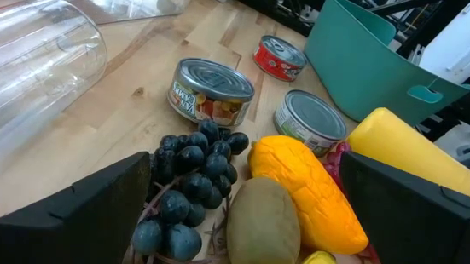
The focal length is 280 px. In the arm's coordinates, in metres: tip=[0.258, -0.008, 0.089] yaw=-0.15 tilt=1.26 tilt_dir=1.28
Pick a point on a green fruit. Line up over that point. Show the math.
Green fruit: pixel (263, 216)
Spot straight below the gripper: (188, 239)
Offset right in the image ≈ 0.046 m
Offset up in the image ≈ 0.021 m
Image right, in the arm's axes = (cos(yaw), sin(yaw)) = (cos(-0.15), sin(-0.15)) = (0.989, -0.149)
Image up, in the arm's axes = (-sin(yaw), cos(yaw)) = (0.149, 0.989)
Move = offset right × image right + offset up × image up = 0.046 × (0.989, -0.149) + 0.021 × (0.149, 0.989) = (0.049, 0.014) m
New position = tip + move = (0.258, -0.008) + (0.049, 0.014) = (0.307, 0.006) m
Distance to move = √(0.049² + 0.014²) = 0.051 m
Lined up already (within 0.02 m)? 0.051 ≥ 0.02, so no
